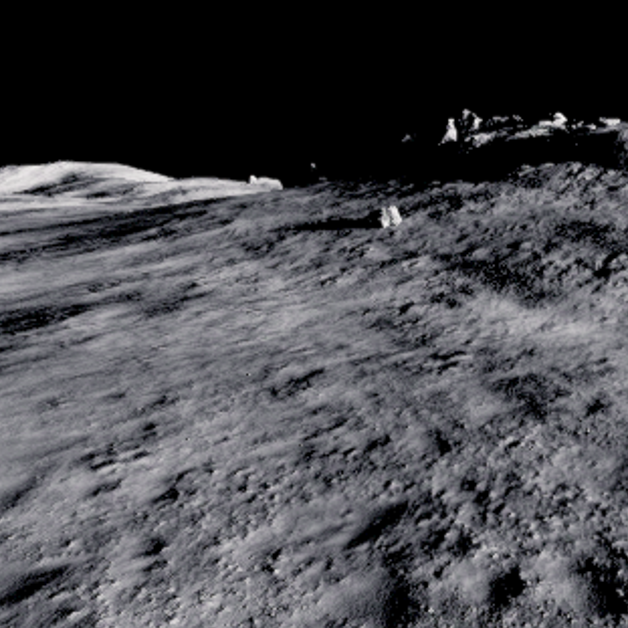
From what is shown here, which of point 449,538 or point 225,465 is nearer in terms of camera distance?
point 449,538

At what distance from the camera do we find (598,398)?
11.4 metres

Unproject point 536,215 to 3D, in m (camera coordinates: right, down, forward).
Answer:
(11.89, -5.08, 34.32)

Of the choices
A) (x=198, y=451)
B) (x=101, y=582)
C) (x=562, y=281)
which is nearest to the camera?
(x=101, y=582)

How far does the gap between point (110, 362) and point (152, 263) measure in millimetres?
18166

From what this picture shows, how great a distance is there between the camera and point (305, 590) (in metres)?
6.57

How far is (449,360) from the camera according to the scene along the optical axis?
1437cm

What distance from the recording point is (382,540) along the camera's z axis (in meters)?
7.37

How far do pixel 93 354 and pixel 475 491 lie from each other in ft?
37.5

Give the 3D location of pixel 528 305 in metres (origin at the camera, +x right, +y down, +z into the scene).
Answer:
(6.70, -0.20, 19.72)

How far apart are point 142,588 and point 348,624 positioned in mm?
2316

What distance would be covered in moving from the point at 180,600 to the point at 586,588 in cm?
423

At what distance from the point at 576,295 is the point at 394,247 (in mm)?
12072

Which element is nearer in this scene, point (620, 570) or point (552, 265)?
point (620, 570)

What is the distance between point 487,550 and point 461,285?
54.9ft

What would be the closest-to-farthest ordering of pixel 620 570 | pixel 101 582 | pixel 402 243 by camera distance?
pixel 620 570 → pixel 101 582 → pixel 402 243

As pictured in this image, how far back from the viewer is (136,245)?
41067mm

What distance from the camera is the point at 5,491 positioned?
30.7 ft

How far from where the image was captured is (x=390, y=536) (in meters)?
7.44

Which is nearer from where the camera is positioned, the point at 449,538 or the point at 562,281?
the point at 449,538

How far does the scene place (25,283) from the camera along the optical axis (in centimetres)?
2969

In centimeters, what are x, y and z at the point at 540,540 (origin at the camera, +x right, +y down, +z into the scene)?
(266, 265, 702)

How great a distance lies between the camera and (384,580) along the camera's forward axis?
259 inches
